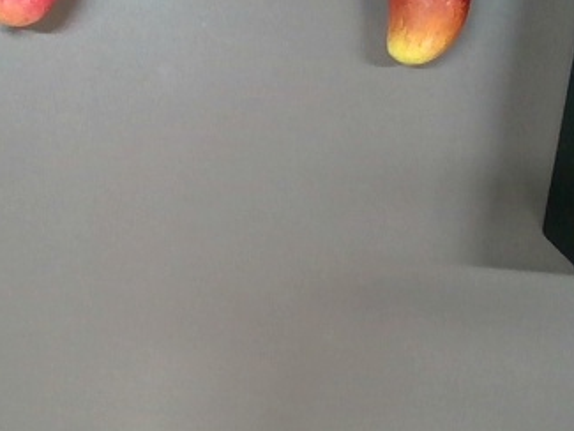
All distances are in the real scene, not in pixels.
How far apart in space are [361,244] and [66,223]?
269mm

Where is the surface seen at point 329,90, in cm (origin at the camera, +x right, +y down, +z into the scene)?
(3.6, -10.7, 59.4)

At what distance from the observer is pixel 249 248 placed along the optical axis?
623mm

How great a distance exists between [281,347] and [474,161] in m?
0.243

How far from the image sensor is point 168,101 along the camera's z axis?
1.951ft

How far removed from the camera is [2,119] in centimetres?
59.7

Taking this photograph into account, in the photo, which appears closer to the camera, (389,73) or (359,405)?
(389,73)

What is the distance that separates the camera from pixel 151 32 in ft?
1.910

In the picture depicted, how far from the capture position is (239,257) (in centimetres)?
62.4

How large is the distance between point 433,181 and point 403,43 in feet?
0.428

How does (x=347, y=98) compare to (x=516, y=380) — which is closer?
(x=347, y=98)

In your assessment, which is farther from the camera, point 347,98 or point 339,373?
point 339,373

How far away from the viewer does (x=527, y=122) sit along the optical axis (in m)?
0.603

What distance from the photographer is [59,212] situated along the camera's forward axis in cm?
61.5

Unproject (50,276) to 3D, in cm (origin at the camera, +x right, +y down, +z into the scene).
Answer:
(-22.1, 5.7, 62.8)

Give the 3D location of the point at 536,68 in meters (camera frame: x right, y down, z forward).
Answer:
(0.212, -0.126, 0.593)

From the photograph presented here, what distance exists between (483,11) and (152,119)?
29.6cm

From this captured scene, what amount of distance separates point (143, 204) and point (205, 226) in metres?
0.060

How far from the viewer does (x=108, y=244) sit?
2.040 ft

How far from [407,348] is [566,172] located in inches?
8.29

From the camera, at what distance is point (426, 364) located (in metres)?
0.647
